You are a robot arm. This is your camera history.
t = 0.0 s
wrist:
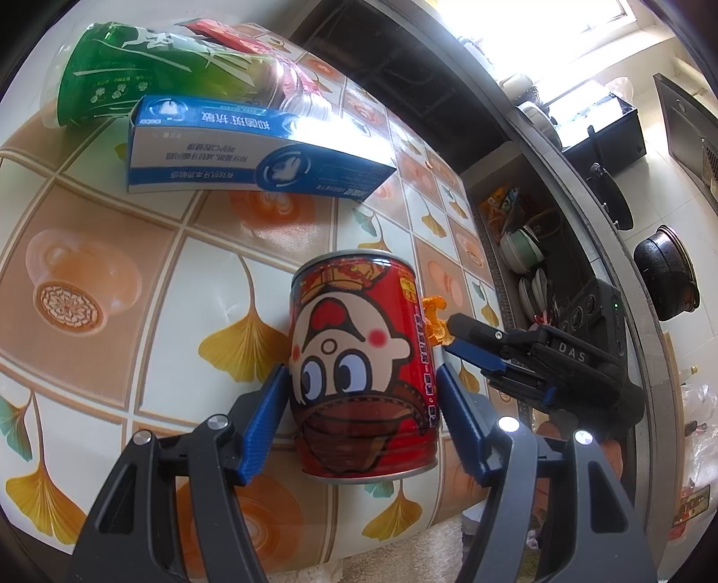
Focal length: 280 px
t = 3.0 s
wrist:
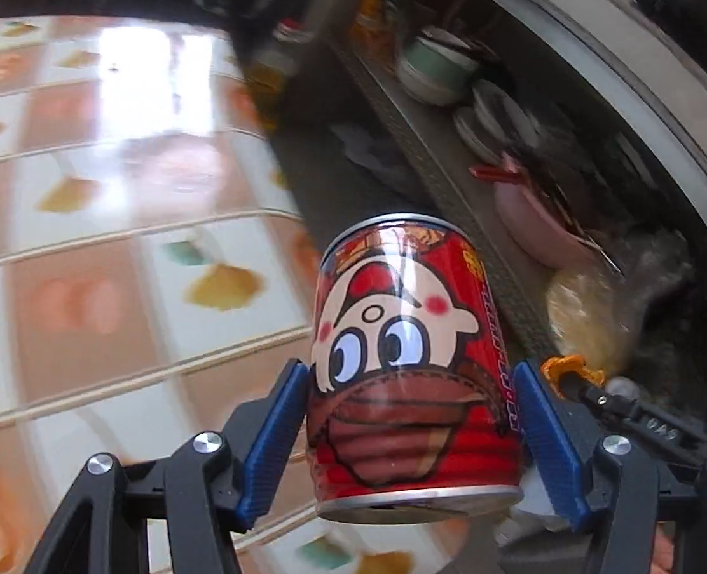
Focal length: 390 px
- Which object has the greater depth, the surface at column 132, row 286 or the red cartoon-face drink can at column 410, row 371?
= surface at column 132, row 286
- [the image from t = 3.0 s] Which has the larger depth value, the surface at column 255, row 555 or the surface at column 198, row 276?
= surface at column 198, row 276
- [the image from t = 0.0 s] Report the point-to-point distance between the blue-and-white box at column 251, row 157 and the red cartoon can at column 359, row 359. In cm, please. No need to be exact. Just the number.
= 13
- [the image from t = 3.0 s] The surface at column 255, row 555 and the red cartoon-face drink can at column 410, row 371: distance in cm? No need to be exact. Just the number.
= 15
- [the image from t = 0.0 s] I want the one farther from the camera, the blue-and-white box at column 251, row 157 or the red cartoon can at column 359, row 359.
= blue-and-white box
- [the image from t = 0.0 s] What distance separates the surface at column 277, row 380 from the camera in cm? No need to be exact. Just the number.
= 10
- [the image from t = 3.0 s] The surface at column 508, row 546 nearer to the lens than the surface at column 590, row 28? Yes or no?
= no
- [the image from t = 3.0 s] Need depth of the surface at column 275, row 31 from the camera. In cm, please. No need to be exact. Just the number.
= 81
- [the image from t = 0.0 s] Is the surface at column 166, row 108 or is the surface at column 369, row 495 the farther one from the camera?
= surface at column 369, row 495
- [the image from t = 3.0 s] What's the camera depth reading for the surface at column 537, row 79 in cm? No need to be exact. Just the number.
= 87
